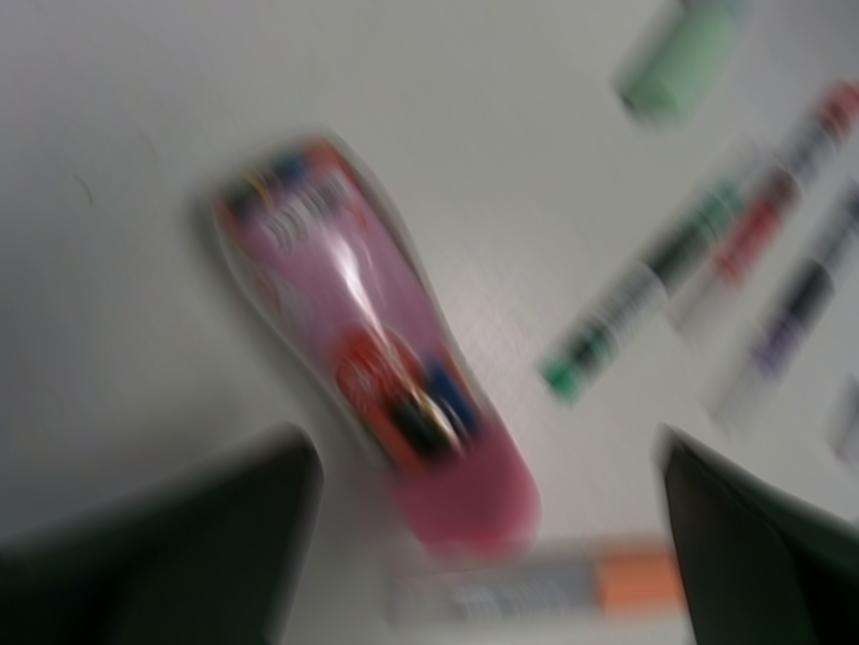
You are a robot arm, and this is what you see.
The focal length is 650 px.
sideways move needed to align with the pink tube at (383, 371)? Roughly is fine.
3 centimetres left.

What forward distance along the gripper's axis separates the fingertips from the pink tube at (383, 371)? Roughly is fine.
3 centimetres.

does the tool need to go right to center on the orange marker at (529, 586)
Yes.

